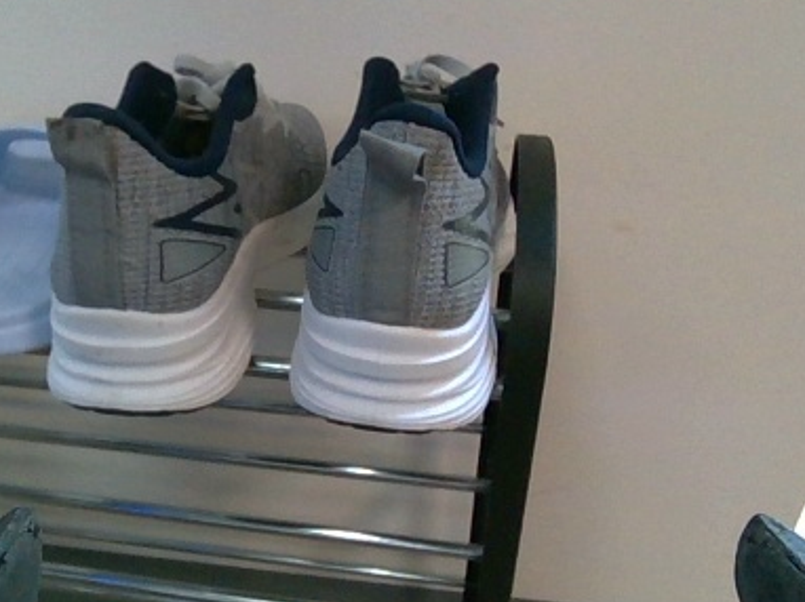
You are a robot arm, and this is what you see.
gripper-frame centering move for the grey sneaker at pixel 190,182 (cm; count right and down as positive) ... -5.8, 3.5
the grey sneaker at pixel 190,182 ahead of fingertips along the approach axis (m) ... 0.231
